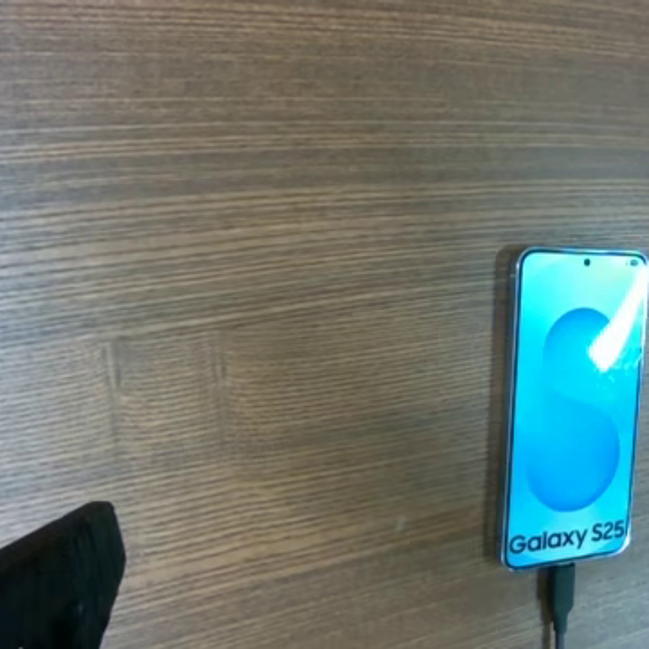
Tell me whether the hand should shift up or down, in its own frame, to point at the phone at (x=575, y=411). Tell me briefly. It's down.
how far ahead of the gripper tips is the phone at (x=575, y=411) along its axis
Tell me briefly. Around 15.1 cm forward.
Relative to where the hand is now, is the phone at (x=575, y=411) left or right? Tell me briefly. Right.
